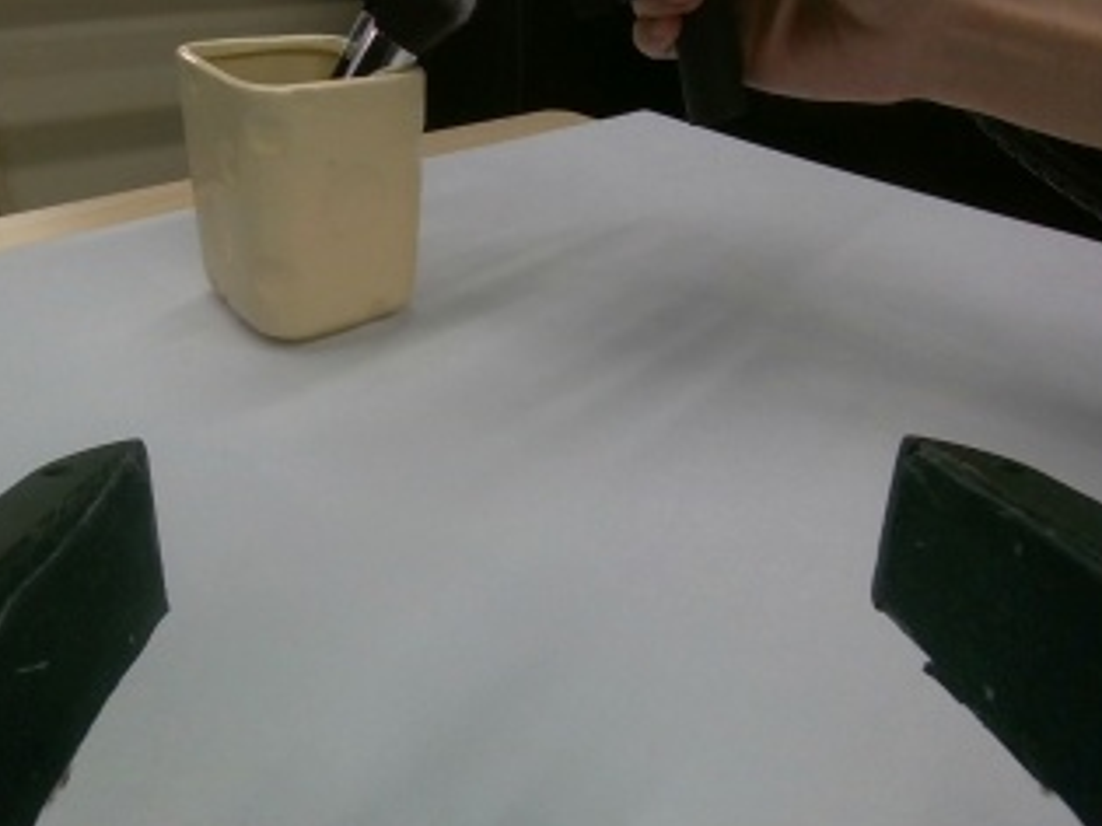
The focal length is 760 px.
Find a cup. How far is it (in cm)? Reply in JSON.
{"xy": [302, 141], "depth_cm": 27.8}
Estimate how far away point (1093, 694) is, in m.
0.063
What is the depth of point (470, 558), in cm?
24.0
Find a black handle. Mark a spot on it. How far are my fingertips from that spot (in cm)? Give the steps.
Where the fingertips would meet: at (506, 467), depth ≈ 11.4 cm
Black handle: at (711, 75), depth ≈ 31.3 cm
Forward = object depth − fingertip depth = 31.3 − 11.4 = 19.9 cm
Right of the fingertips ≈ 10.2 cm
Down from the fingertips ≈ -14.9 cm
Straight-line distance = √(forward² + right² + down²) = √(19.9² + 10.2² + (-14.9)²) = 26.9 cm
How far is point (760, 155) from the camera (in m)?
0.607
